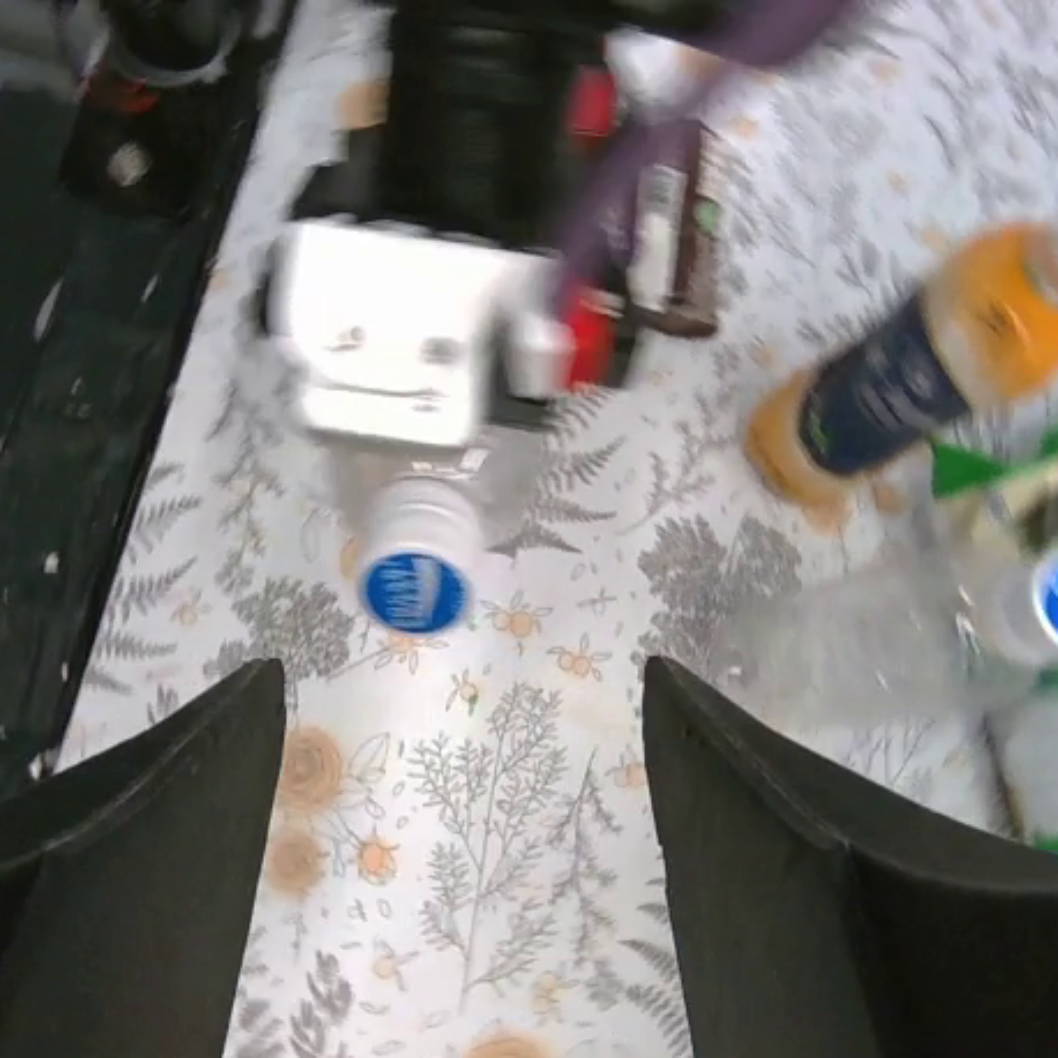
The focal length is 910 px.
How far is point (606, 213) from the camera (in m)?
0.15
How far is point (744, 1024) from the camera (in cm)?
9.5
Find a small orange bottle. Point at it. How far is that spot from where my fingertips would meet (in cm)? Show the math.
Where the fingertips would meet: at (461, 681), depth ≈ 14.9 cm
Small orange bottle: at (1026, 294), depth ≈ 31.2 cm
Ahead = object depth - fingertip depth = 31.2 - 14.9 = 16.3 cm
Right of the fingertips ≈ 19.5 cm
Down from the fingertips ≈ -11.3 cm
Distance = sqrt(ahead^2 + right^2 + down^2) = sqrt(16.3^2 + 19.5^2 + (-11.3)^2) = 27.8 cm
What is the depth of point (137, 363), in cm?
45.7
